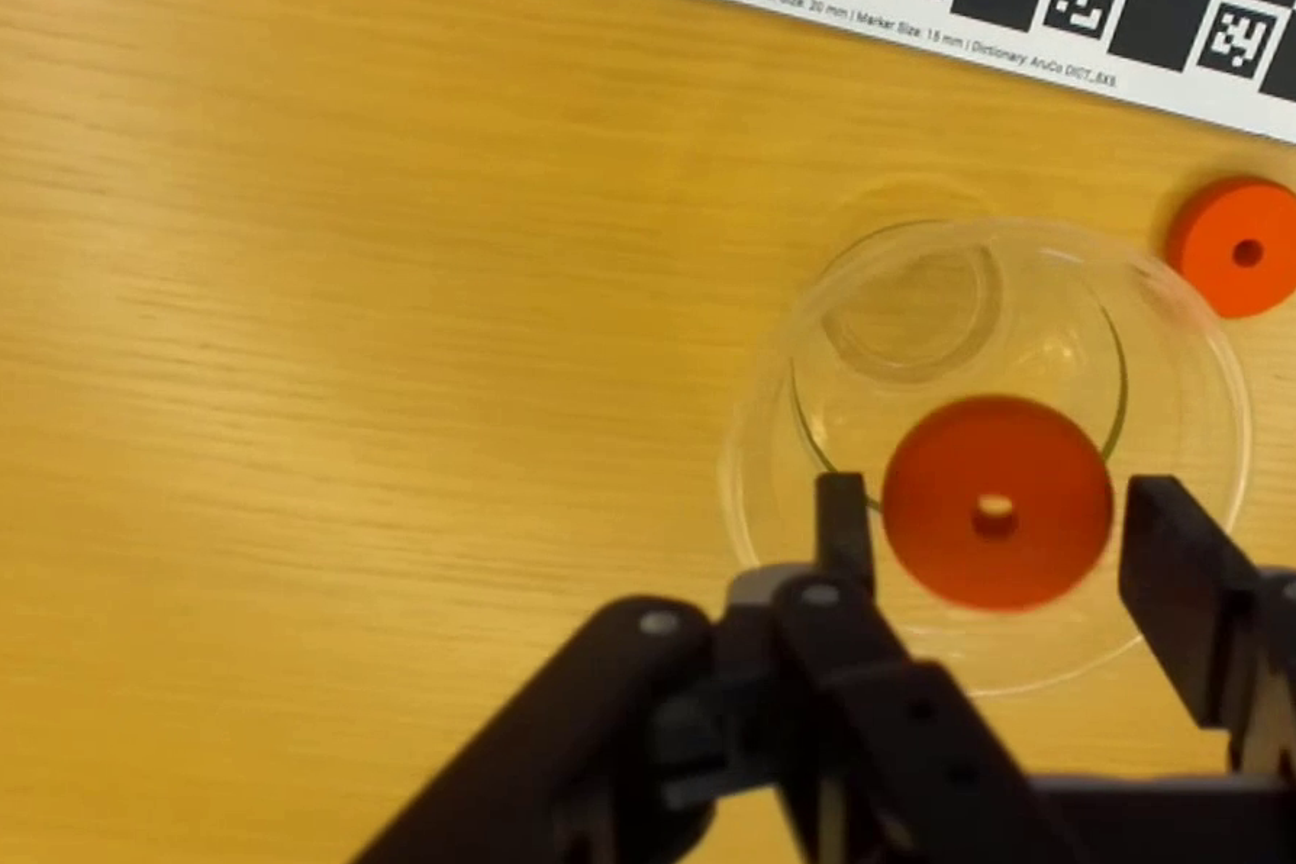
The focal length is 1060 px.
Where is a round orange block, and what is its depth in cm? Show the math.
Position in the image: (963, 570)
Endpoints: (998, 395), (998, 611)
Size in the image = 611 − 395 = 216 px
Actual size ≈ 3.6 cm
Depth = focal length × actual size ÷ size in the image = 1060 × 3.6 ÷ 216 = 17.7 cm
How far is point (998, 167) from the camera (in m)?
0.28
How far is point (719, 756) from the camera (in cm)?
11.7
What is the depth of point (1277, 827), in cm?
9.0
